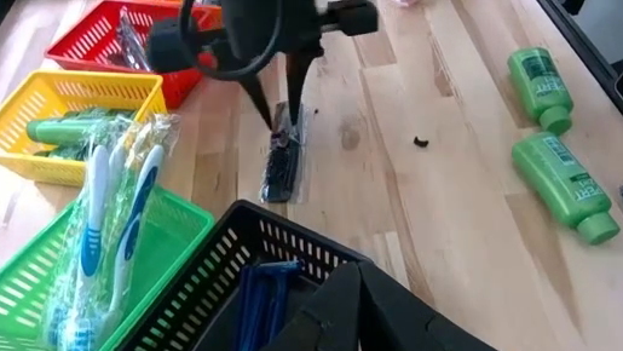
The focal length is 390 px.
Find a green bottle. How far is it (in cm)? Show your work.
Location: (577, 201)
Endpoints: (525, 139), (608, 239)
Size in pixels = √((608 − 525)² + (239 − 139)²) = 130 px
True size ≈ 10.2 cm
Distance = focal length × true size / size in pixels = 390 × 10.2 / 130 = 30.6 cm
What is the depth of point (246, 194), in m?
0.364
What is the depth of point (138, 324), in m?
0.245
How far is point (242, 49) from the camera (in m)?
0.267
